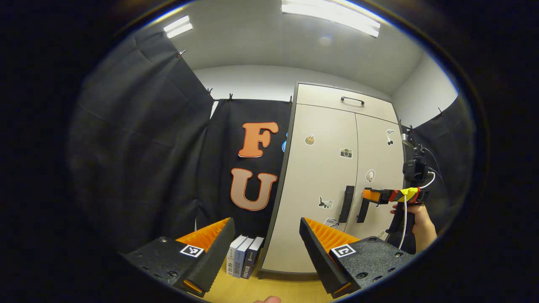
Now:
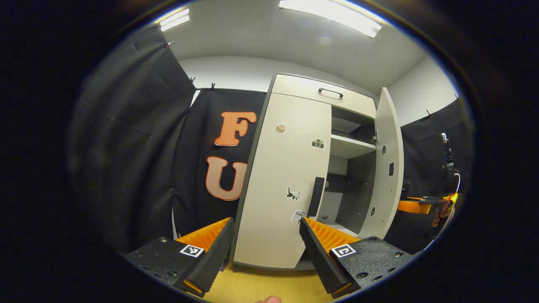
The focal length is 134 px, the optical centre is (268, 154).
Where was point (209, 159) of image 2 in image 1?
[233, 170]
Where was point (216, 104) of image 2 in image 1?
[236, 115]
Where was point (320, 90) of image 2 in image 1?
[342, 98]
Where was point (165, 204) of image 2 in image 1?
[189, 215]
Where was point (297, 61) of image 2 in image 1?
[309, 67]
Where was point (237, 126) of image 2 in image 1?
[260, 137]
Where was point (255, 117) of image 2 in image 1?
[277, 127]
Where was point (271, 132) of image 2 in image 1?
[300, 144]
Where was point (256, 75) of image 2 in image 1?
[272, 83]
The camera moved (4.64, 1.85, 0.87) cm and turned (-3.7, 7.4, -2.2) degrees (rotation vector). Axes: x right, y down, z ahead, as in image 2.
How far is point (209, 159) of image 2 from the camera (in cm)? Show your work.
Match in image 1: (233, 170)
Lens distortion: small
With the camera's turn undone = (233, 170) rotated by (3.7, -7.4, 2.2) degrees = (214, 160)
Parallax in x = 214 - 209 = 5 px, too small to triangulate
Depth by eye ~ 86.0 cm
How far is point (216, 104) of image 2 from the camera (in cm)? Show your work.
Match in image 1: (236, 115)
Lens distortion: too large to triangulate
Depth by eye ~ 96.8 cm
